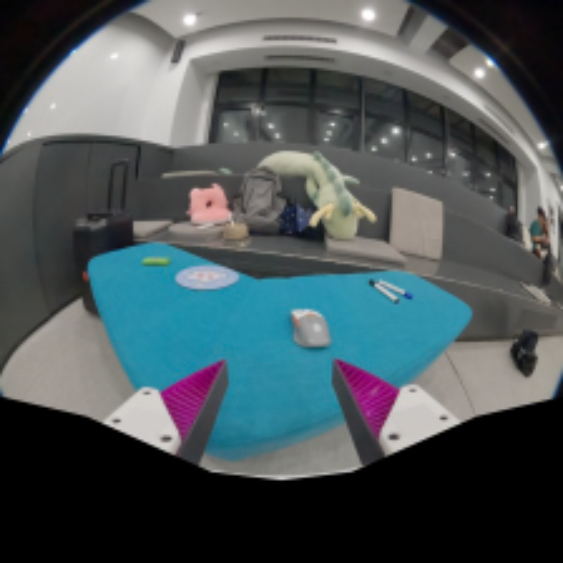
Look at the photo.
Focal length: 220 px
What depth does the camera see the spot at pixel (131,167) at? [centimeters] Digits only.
135.6
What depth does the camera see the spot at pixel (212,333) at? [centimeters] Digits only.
40.7
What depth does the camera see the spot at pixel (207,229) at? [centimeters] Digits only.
123.7
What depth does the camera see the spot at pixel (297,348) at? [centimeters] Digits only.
39.4
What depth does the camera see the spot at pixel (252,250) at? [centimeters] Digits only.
103.7
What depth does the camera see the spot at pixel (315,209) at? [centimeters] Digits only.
146.3
